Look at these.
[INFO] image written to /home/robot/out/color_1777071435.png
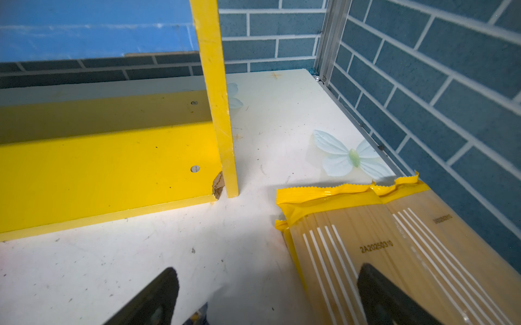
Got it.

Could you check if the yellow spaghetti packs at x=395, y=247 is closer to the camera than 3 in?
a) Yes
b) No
b
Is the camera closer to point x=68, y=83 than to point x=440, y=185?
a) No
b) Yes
a
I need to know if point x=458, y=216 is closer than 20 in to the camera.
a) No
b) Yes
b
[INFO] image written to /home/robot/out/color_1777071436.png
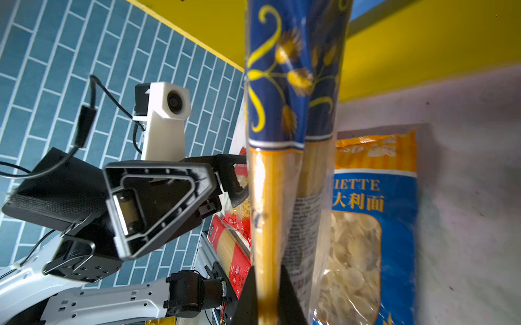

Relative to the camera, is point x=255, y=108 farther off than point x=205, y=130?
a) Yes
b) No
b
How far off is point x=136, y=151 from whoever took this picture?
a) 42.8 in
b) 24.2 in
b
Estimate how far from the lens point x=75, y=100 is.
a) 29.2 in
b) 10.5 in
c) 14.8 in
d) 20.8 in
d
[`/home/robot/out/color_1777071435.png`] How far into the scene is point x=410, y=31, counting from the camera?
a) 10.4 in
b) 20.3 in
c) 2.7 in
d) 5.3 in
a
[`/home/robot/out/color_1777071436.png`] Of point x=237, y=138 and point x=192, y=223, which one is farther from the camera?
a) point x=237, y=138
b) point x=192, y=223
a
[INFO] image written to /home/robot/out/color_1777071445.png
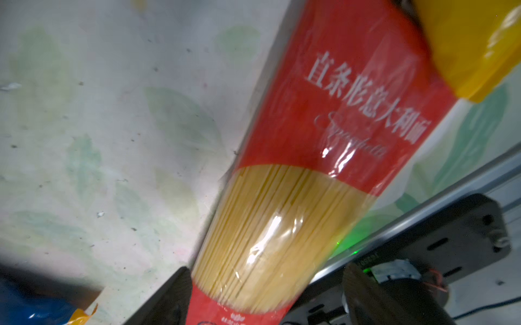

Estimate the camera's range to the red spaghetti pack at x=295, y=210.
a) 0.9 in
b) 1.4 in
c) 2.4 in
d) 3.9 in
d
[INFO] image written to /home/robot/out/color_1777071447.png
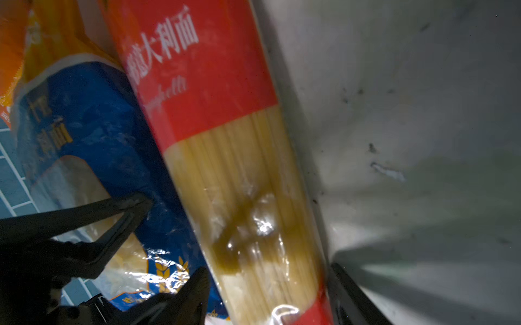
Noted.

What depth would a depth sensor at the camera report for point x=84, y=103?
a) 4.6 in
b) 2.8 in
a
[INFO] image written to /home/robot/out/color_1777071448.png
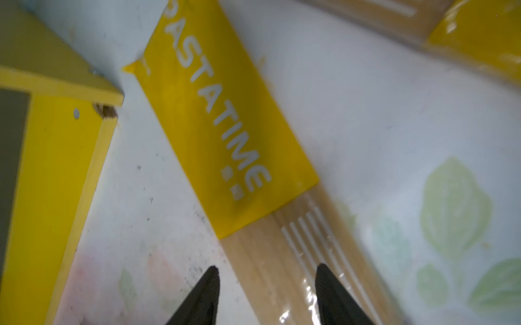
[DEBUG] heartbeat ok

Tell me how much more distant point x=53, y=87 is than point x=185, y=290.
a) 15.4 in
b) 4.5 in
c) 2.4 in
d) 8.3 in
c
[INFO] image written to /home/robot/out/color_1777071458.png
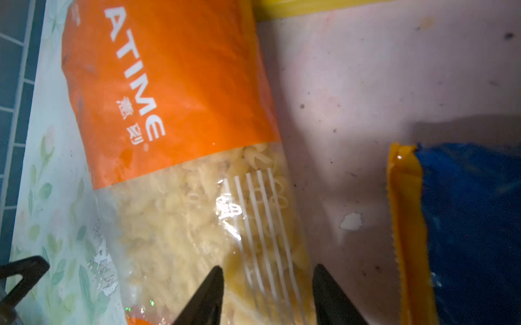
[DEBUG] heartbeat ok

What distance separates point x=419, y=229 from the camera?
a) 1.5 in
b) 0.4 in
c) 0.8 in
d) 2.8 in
d
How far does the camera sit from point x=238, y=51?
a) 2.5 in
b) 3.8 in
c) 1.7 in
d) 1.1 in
b
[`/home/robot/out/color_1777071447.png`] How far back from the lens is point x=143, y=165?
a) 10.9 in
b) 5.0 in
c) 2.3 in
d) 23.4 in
b
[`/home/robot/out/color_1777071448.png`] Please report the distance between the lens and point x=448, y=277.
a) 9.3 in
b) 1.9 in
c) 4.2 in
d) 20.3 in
c
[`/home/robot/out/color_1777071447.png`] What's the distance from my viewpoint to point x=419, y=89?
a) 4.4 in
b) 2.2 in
b
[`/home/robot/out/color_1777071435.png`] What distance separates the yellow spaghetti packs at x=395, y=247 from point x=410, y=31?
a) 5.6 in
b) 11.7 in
b
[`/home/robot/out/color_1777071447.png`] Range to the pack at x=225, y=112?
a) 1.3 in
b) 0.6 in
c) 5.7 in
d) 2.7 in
d
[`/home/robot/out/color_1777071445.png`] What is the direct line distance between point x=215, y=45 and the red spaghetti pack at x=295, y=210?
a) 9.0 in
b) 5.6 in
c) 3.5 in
c
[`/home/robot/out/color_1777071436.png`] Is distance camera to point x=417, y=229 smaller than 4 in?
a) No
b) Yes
a
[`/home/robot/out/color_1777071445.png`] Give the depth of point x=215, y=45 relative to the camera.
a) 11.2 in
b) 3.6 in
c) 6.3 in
b
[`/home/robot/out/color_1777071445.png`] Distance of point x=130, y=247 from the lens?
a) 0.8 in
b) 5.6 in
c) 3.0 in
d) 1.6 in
b
